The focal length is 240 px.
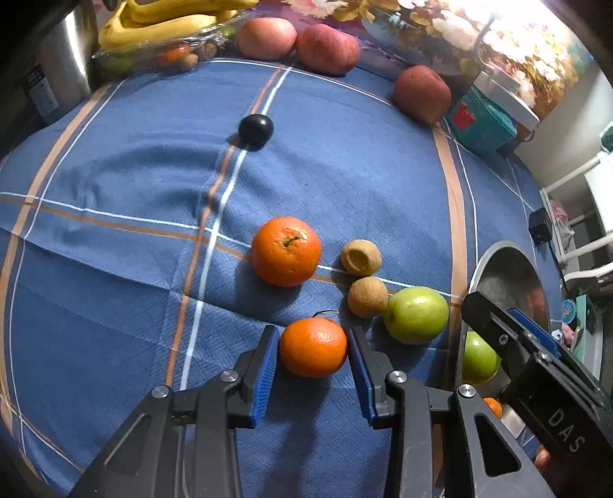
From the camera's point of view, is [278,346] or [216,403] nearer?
[216,403]

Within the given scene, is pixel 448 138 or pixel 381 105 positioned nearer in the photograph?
pixel 381 105

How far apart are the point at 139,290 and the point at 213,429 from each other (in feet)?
0.359

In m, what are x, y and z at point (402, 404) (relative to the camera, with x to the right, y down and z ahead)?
(0.029, 0.042, 0.060)

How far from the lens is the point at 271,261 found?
11.9 centimetres

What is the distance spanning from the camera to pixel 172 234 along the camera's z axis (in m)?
0.132

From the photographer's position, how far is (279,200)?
0.518ft

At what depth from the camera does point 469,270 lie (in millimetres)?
190

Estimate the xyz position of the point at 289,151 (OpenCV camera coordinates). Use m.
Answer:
(-0.017, -0.093, 0.169)

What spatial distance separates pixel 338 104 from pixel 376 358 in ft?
0.771

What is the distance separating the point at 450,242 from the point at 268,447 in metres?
0.219

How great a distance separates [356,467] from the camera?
0.125 m

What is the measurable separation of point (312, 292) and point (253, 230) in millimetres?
55

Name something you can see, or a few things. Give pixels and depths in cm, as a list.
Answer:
- green fruit (416, 315): 13.0 cm
- small orange (312, 349): 10.8 cm
- dark round fruit (256, 128): 15.0 cm

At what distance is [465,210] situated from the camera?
0.677 ft

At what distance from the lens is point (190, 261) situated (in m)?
0.131

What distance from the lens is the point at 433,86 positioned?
181mm

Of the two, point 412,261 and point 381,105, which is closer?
point 412,261
